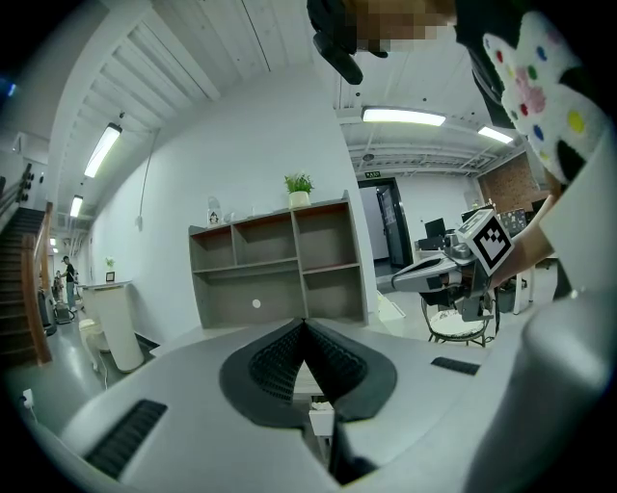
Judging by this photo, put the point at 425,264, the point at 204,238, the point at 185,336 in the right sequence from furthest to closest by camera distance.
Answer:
the point at 204,238
the point at 185,336
the point at 425,264

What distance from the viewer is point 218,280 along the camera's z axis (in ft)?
2.645

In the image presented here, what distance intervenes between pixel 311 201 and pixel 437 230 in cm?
312.0

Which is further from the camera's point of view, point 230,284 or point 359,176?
point 359,176

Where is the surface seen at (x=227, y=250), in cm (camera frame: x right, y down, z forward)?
(-47.4, 2.9, 80.3)

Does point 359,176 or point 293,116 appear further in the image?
point 359,176

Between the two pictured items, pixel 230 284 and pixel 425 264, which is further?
pixel 230 284

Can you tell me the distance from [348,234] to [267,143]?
0.781m

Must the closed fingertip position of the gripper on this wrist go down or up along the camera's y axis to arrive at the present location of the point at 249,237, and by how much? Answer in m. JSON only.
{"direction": "up", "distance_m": 0.102}

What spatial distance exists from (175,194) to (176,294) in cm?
79.5

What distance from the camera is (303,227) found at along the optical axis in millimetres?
761

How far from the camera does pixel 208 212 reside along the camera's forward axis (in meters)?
0.739

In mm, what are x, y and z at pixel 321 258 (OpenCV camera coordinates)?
(77, 65, 739)

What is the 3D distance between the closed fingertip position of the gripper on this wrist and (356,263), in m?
0.525

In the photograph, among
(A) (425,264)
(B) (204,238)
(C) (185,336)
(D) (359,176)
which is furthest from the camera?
(D) (359,176)

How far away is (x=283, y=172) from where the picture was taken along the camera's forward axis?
79.3 cm

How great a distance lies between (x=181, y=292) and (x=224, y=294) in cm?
42.9

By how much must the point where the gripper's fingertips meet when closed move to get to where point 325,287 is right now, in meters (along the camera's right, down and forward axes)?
(0.089, 0.162, 0.619)

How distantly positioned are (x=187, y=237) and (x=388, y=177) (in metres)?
4.424

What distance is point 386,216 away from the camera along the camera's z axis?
12.791ft

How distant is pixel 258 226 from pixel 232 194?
29.2 cm

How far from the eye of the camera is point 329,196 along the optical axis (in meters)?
0.755

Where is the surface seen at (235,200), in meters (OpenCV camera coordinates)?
(-0.435, -0.279, 0.819)

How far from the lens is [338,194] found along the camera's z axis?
752 millimetres

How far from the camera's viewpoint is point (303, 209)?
0.644 meters

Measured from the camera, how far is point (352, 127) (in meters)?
1.965

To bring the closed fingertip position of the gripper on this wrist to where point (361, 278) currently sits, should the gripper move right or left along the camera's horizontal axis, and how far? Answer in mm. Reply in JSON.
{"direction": "right", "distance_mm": 225}
